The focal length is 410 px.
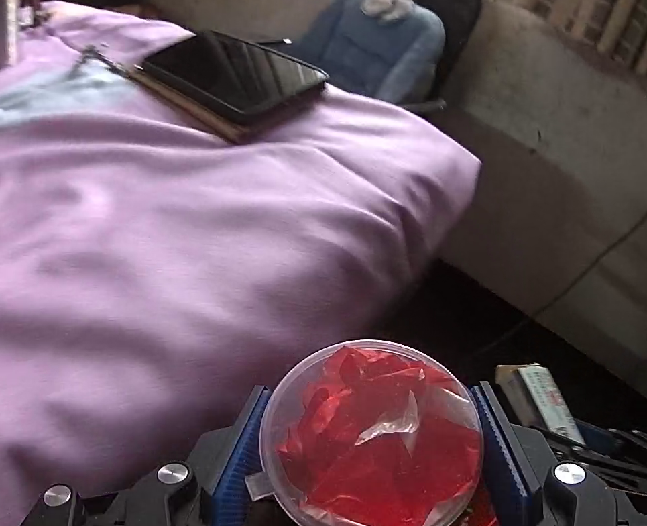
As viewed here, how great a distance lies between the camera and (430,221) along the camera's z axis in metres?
0.22

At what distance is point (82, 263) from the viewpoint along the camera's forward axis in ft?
0.45

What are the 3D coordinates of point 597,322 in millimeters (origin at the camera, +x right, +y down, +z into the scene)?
(761, 159, 963)

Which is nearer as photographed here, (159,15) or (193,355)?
(193,355)

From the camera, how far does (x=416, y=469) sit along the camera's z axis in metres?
0.09

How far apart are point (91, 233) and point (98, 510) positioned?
118 mm

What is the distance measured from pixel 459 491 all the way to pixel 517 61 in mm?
1000

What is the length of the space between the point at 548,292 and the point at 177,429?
3.747ft

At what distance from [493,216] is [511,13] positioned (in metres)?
0.55

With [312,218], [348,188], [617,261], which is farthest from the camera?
[617,261]

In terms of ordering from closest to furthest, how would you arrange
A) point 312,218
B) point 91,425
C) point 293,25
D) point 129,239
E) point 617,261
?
point 91,425 < point 129,239 < point 312,218 < point 617,261 < point 293,25

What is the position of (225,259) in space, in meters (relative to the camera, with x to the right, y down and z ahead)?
(-0.037, -0.002, 0.154)

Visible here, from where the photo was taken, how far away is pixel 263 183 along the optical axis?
0.20 meters

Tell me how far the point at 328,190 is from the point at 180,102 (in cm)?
14.5

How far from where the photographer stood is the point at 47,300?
0.12m

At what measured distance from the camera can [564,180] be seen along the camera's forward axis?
2.871 ft

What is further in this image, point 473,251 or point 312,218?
point 473,251

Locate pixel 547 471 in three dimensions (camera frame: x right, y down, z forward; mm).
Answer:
(45, 43, 68)

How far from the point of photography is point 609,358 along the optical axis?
97.7 centimetres

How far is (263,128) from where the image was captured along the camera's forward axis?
0.25m

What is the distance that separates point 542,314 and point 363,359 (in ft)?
3.79

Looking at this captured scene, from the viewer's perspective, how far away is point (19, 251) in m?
0.14

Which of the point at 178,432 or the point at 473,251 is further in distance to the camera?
the point at 473,251
